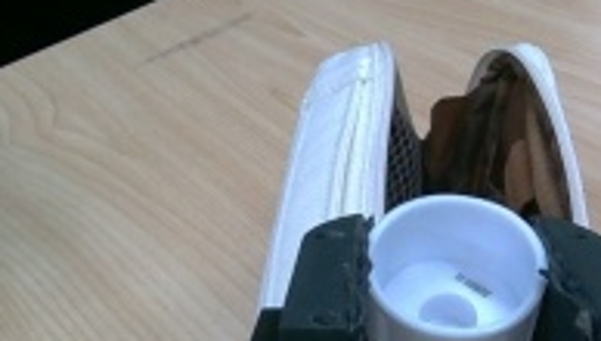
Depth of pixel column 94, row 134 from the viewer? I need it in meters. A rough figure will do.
It's 0.41 meters away.
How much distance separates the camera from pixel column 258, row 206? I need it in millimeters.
Depth: 338 millimeters.
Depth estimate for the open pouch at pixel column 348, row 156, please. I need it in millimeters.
Somewhere near 192 millimeters.
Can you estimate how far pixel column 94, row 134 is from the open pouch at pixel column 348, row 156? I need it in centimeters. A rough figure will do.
Straight line: 25 centimeters.
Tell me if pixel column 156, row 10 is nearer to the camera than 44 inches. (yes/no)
yes
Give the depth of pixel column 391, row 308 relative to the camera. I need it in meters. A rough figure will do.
0.09 meters, roughly.
